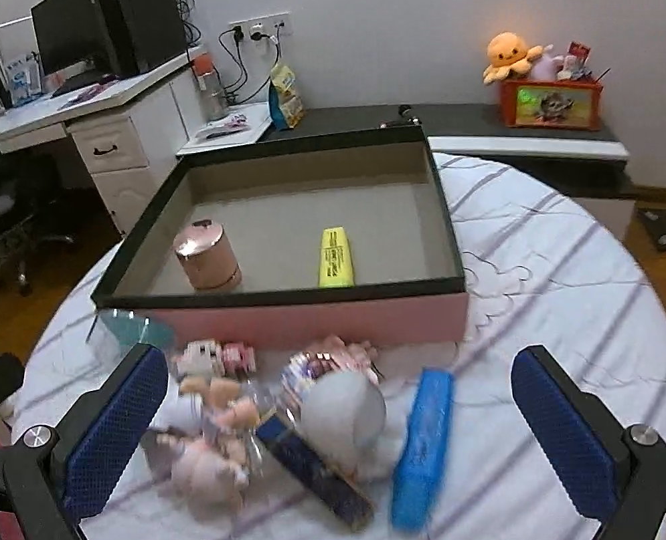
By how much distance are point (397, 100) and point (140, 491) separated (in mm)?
1451

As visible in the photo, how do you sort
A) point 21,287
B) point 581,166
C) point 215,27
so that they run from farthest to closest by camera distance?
point 21,287, point 215,27, point 581,166

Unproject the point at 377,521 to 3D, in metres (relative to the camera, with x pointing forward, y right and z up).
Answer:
(0.196, 0.024, -0.139)

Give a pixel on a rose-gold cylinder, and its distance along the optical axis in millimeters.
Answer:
(208, 256), 318 millimeters

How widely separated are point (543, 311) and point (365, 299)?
0.455 ft

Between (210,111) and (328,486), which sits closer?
(328,486)

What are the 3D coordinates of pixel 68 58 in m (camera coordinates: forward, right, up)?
(1.353, -1.166, 0.891)

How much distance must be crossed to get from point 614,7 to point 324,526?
1591 mm

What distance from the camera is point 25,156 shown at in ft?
5.06

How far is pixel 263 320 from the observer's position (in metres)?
0.28

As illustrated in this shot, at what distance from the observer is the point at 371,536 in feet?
0.62

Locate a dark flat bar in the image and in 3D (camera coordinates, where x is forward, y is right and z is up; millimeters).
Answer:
[318, 470], at (202, -8, -107)

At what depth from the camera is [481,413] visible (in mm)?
233

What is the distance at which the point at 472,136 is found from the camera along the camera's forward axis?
1.15 meters

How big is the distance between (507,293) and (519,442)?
0.405ft

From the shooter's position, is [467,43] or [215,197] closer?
[215,197]

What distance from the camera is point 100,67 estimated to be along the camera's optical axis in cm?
141.0

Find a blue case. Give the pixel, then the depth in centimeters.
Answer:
(422,450), 21.2 centimeters

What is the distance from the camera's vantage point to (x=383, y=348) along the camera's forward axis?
286 mm

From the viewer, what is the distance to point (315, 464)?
0.20m

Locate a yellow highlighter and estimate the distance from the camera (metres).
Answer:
(337,257), 0.338 metres
